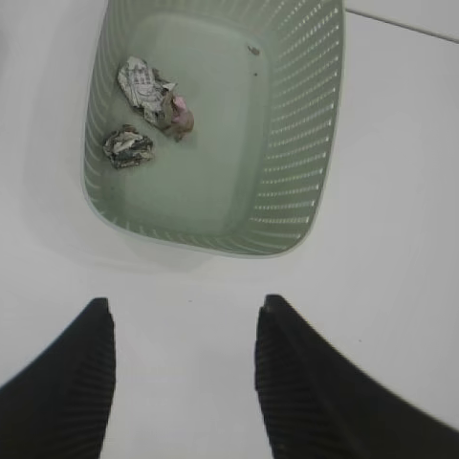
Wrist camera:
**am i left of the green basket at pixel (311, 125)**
yes

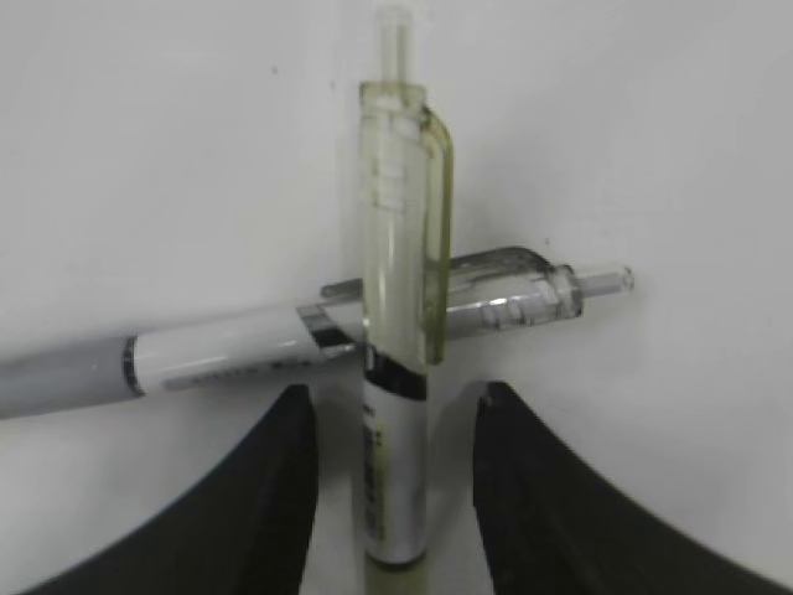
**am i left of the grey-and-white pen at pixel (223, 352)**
no

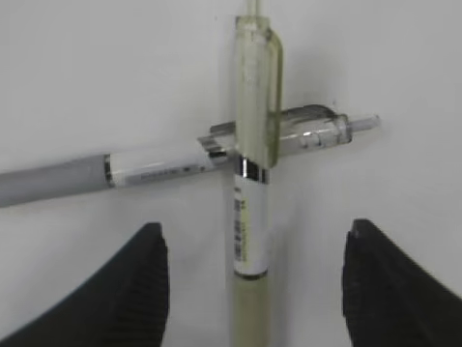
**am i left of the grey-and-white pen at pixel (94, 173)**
no

